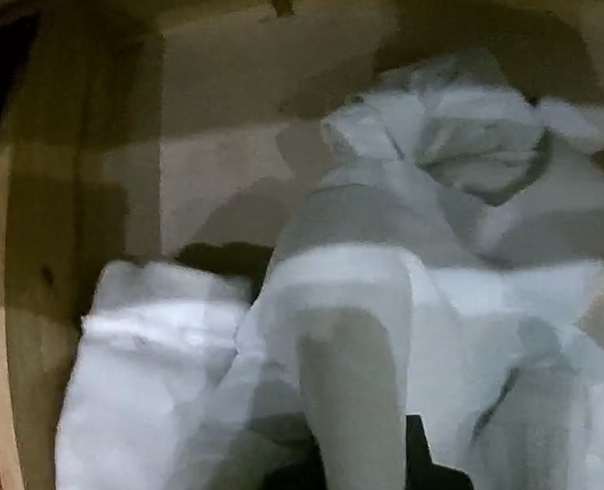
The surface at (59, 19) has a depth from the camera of 7.0 inches.
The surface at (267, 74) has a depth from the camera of 8.5 inches.
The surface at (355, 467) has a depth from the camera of 3.4 inches.
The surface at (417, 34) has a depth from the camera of 8.5 inches.
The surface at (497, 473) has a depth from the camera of 4.5 inches.
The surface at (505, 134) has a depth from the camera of 6.4 inches.
